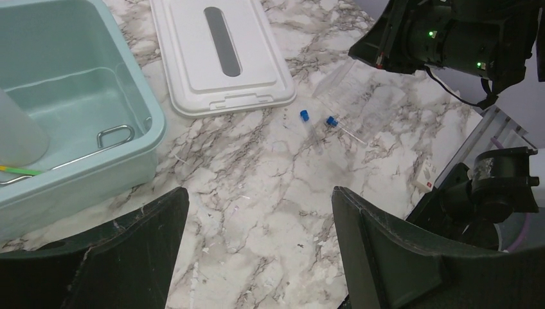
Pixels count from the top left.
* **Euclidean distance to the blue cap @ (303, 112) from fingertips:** 35.5 centimeters
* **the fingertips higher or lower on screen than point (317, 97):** lower
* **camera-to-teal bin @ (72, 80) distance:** 38.1 centimeters
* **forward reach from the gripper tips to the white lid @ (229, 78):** 32.4 centimeters
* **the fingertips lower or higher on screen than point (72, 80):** lower
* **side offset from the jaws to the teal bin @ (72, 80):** left by 27.0 centimeters
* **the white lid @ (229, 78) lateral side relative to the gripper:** left
